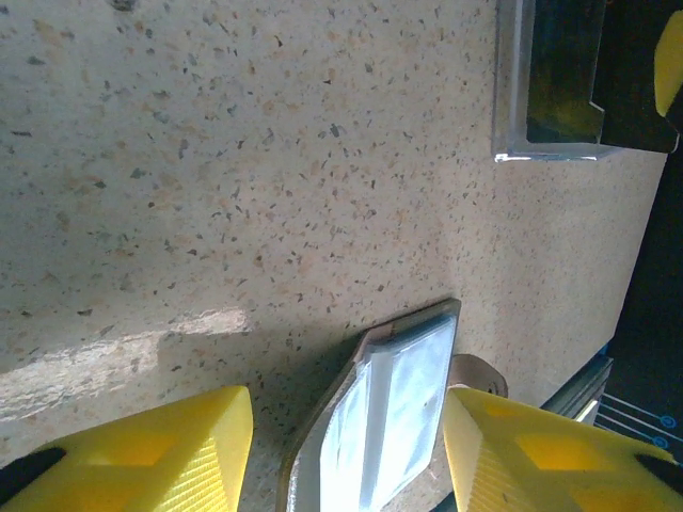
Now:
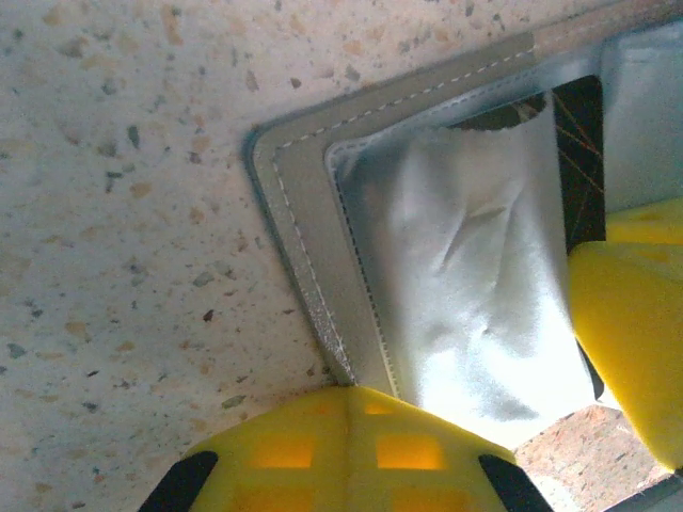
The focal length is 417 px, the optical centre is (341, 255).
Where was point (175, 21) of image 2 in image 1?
[5, 443]
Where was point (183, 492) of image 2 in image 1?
on the gripper
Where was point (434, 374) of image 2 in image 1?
out of view
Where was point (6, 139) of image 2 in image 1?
out of view
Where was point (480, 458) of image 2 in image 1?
on the gripper
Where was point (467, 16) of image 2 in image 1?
[201, 367]
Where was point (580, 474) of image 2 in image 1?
out of view
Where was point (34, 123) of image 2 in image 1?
out of view
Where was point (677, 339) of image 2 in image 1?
out of view
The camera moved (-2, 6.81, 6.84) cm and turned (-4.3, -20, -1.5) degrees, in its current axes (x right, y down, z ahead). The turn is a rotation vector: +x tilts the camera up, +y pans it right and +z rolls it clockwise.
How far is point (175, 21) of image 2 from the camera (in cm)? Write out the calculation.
Same point in image 1: (5, 443)
Lens distortion: small
Corrected for the turn = (5, 443) rotated by (4.3, 20, 1.5) degrees = (201, 372)
Parallax in y = 372 - 21 = 351 px
Pixels from centre = 372 - 255 = 117 px
Depth = (focal length · move down - pixels from centre · move ahead) / parallax = (417 · 6.81 - 117 · 6.84) / 351 = (2839.77 - 800.28) / 351 = 2039.49 / 351 = 5.8 cm
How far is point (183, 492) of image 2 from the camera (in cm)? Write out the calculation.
Same point in image 1: it moves with the camera, so can't triangulate
Depth ≈ 5.3 cm
